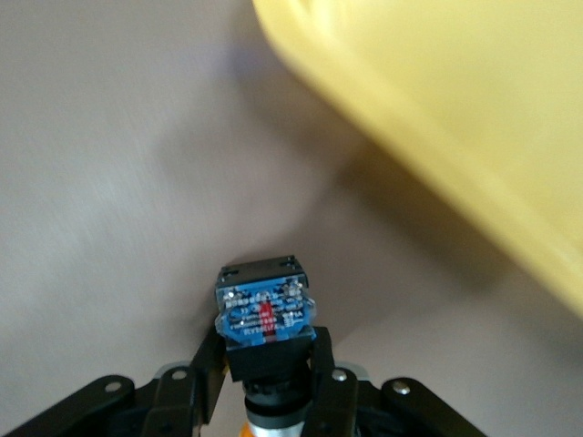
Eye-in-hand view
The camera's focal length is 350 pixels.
[request] Of the point at (95, 367) and the point @ (265, 319), which lies nearer to the camera? Format: JSON
[reply] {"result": "point @ (265, 319)"}
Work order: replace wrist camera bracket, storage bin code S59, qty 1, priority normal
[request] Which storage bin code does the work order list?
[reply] The work order lists storage bin code S59.
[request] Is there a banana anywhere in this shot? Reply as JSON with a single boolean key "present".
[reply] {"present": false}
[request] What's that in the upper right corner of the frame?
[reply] It's part of a yellow tray or bin, out of focus.
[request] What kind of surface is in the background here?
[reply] It's a plain, smooth grey surface that looks like brushed metal.
